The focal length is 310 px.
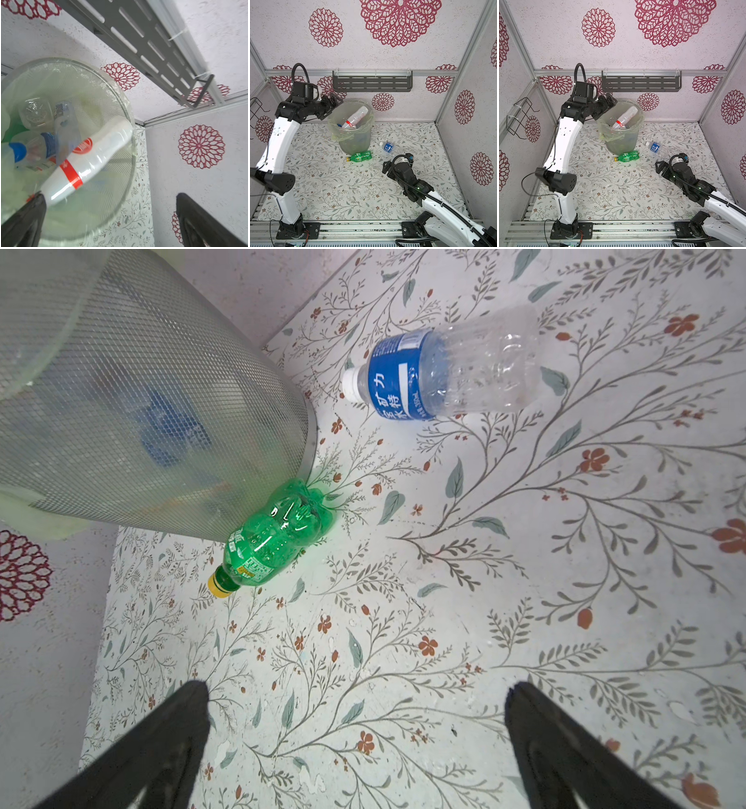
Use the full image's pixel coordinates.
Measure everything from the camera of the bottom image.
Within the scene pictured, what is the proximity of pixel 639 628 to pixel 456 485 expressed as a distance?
14.0 cm

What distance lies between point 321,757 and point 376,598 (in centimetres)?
13.5

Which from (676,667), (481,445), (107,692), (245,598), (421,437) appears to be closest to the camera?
(676,667)

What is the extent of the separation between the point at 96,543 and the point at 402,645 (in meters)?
0.809

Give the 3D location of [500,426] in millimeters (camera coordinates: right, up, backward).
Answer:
(100, 76, -251)

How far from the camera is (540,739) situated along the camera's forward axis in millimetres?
82

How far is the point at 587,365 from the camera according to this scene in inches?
8.91

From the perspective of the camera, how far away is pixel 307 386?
40.6cm

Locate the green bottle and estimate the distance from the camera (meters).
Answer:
[274,536], 0.290 meters

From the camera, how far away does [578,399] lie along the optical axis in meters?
0.225

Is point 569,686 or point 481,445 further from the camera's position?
point 481,445

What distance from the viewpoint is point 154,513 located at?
0.939ft

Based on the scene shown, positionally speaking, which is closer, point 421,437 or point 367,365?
point 367,365

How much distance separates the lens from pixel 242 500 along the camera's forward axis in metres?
0.318

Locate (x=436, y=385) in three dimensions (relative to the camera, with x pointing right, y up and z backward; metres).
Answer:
(0.047, 0.099, -0.233)

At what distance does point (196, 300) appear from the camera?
0.833 ft

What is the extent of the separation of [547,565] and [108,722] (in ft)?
2.188

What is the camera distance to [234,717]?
33.7 centimetres
